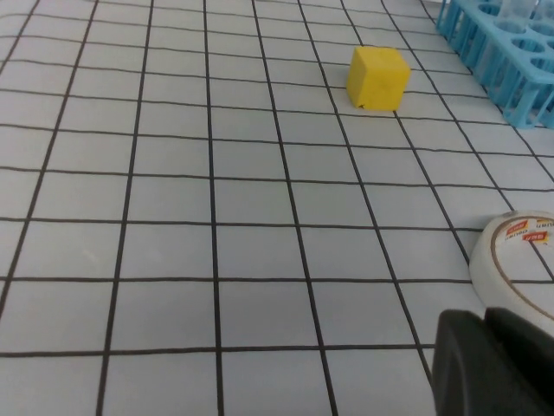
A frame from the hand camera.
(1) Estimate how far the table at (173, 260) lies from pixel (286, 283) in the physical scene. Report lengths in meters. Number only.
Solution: 0.064
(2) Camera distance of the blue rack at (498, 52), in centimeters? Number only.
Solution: 46.7
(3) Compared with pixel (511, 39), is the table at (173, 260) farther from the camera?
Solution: nope
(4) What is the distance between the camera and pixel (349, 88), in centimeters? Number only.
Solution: 45.6
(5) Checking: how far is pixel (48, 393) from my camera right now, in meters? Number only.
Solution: 0.227
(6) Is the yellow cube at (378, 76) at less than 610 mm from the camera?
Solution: yep
